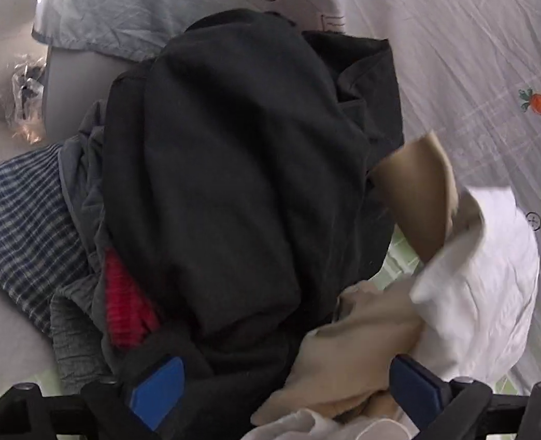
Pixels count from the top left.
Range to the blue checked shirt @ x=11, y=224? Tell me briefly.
28.8cm or so.
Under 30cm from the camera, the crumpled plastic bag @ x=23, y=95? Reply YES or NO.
NO
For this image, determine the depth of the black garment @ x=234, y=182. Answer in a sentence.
That's 25.1cm.
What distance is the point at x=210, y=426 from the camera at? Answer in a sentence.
The point at x=210, y=426 sits about 23.4cm away.
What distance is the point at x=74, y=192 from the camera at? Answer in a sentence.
It's about 30.4cm away.
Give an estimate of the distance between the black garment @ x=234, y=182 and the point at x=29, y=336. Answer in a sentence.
That's roughly 21.6cm.
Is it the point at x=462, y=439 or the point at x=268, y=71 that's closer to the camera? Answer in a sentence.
That's the point at x=462, y=439.
